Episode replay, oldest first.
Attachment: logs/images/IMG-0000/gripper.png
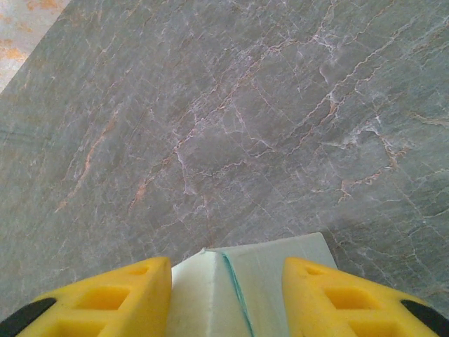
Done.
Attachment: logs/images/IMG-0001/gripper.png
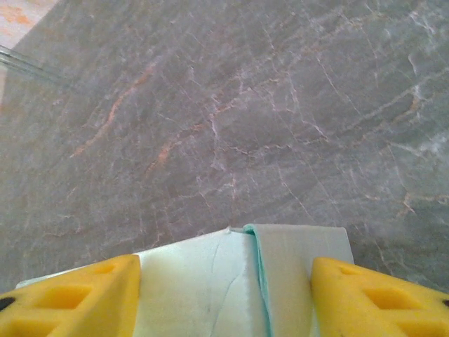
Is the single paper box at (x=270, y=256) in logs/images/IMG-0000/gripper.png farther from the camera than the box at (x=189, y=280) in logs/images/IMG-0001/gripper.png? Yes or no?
yes
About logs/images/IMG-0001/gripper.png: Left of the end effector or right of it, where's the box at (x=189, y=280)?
left
